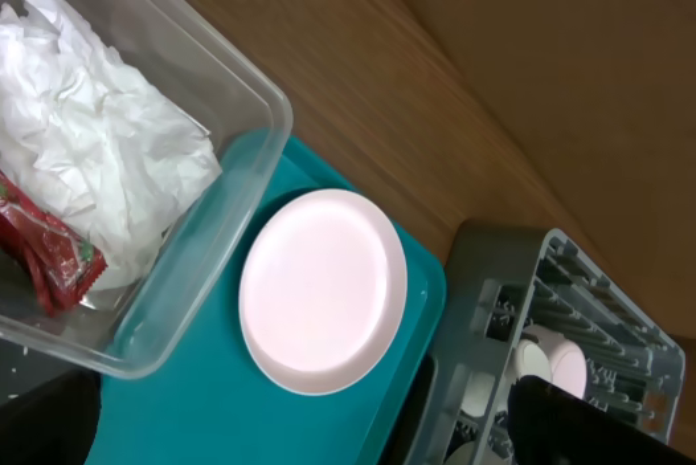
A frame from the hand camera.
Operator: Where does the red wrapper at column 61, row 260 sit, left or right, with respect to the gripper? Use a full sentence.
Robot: The red wrapper at column 61, row 260 lies to the gripper's left.
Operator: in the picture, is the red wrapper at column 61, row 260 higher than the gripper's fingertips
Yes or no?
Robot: Yes.
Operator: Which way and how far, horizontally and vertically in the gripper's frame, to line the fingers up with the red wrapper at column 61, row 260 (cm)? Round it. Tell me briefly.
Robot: You'd move 15 centimeters to the left and 5 centimeters down.
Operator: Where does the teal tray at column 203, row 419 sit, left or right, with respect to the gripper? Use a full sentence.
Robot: The teal tray at column 203, row 419 lies to the gripper's left.
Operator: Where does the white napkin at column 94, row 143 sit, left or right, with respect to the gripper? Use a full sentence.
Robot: The white napkin at column 94, row 143 lies to the gripper's left.
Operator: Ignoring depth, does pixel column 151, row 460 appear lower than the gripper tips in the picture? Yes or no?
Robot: Yes.
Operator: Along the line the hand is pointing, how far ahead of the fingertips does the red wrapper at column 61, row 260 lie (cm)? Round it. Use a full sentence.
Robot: Depth-wise, along the approach, the red wrapper at column 61, row 260 lies in front of the fingers by 15 centimeters.
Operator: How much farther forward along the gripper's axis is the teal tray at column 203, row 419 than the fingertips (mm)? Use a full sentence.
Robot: Projected onto the approach axis, the distance from the fingertips to the teal tray at column 203, row 419 comes to 184 millimeters.
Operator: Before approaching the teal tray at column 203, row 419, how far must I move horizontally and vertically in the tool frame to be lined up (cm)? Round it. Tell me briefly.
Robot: It's 9 centimeters to the left and 22 centimeters down.
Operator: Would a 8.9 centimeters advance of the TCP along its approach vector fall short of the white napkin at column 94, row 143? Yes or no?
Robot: yes
